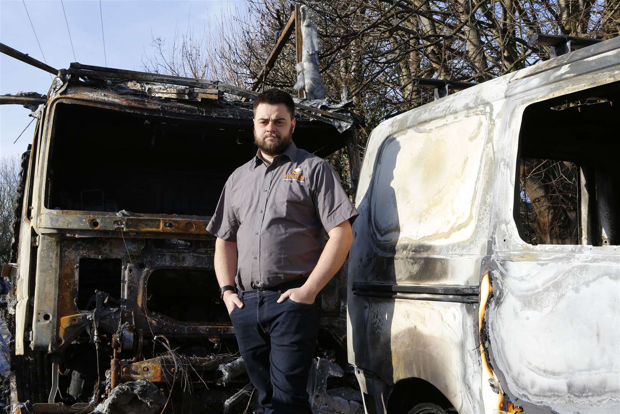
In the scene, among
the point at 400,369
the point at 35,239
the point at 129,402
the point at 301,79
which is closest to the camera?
the point at 400,369

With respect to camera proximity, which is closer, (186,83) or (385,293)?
(385,293)

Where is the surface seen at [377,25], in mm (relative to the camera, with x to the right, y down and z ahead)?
(877, -2352, 7758)

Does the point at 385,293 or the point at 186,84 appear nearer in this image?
the point at 385,293

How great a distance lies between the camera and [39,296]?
3.72 metres

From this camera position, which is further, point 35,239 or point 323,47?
point 323,47

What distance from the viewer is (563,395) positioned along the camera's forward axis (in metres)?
1.85

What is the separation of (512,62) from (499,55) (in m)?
0.33

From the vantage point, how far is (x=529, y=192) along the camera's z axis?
23.3ft

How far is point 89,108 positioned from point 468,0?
5081 millimetres

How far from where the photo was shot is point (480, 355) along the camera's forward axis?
2.16 m

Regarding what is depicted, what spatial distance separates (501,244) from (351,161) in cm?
250

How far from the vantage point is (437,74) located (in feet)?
25.9

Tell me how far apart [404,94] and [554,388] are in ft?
24.2

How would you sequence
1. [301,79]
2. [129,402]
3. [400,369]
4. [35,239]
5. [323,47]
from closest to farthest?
[400,369] → [129,402] → [35,239] → [301,79] → [323,47]

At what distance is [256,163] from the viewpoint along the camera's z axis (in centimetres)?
308

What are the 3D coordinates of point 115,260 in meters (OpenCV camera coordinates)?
(-1.61, 0.44, 4.96)

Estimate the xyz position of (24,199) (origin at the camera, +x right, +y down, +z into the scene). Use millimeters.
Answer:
(-2344, -61, 4910)

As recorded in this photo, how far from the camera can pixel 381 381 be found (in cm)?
288

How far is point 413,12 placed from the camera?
752 centimetres

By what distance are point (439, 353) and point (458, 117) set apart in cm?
101

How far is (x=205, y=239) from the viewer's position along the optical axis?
13.1 feet

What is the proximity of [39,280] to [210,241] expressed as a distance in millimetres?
1087
